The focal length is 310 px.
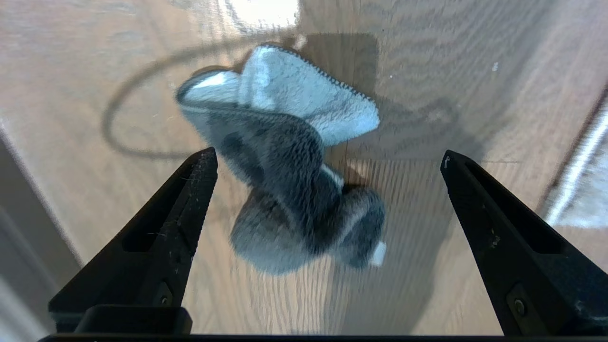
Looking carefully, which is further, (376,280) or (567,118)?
(376,280)

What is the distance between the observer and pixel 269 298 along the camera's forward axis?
324 millimetres

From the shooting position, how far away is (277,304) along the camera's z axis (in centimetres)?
33.0

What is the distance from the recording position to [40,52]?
181mm

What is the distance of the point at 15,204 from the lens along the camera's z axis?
23.2 cm

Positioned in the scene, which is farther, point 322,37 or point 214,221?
point 214,221

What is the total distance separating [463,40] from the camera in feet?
0.558

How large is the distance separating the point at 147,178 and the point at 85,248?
11.3cm

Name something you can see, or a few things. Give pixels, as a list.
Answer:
- cloth (289, 161)

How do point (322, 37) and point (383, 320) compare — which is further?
point (383, 320)

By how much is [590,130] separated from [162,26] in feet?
0.879

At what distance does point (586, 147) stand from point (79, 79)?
1.076 feet

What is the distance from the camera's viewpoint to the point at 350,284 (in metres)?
0.306

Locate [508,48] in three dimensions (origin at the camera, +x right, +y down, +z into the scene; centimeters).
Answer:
(11.4, -7.2, 17.2)

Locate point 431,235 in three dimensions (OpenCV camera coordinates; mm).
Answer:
(108, 49, 261)

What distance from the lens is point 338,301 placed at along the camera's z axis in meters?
0.323

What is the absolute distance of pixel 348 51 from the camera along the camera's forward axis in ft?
0.579

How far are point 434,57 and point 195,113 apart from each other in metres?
0.146
